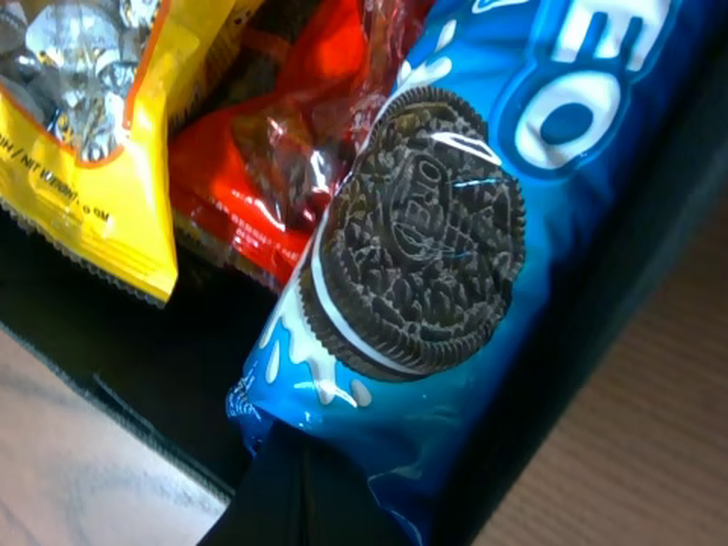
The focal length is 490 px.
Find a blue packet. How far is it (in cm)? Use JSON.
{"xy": [540, 81], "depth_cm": 7.7}
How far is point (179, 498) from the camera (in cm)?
19.0
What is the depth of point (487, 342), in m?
0.083
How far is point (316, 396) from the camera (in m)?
0.085
